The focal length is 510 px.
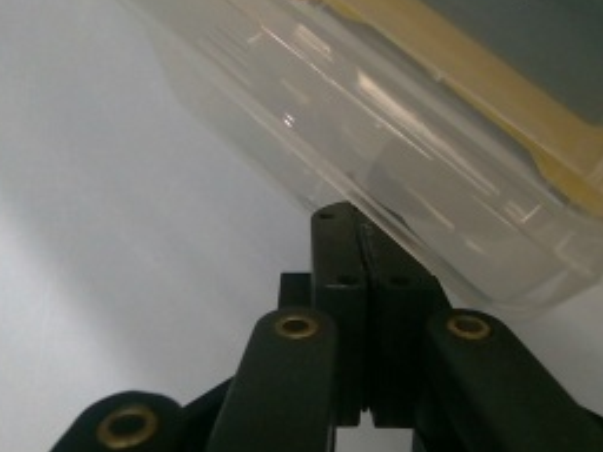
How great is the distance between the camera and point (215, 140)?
19.0cm

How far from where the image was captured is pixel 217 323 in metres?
0.17

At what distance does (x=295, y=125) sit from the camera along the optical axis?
0.599ft

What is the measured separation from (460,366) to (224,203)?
128 mm

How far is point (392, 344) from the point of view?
80 mm

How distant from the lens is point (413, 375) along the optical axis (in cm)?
8.0

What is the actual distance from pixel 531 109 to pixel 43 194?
0.17m

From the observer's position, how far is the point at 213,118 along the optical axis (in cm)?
19.3

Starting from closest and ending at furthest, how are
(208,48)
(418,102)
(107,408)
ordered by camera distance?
(107,408) → (418,102) → (208,48)

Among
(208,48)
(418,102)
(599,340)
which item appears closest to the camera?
(599,340)

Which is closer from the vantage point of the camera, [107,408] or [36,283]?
[107,408]

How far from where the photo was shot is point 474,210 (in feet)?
0.53

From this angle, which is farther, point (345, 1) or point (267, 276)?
point (345, 1)

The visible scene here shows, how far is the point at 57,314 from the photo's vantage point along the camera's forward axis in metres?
0.17

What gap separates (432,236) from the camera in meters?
0.16

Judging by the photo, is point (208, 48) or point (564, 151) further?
point (208, 48)

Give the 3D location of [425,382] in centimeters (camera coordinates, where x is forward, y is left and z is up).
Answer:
(7.7, -1.9, -2.4)

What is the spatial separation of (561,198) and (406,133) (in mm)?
54

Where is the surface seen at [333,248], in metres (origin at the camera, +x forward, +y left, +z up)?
(0.092, -0.006, -0.004)

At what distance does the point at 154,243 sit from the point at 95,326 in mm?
33

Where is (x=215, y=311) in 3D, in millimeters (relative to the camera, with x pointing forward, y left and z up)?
(167, 28, -28)

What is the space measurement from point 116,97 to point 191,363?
106 mm
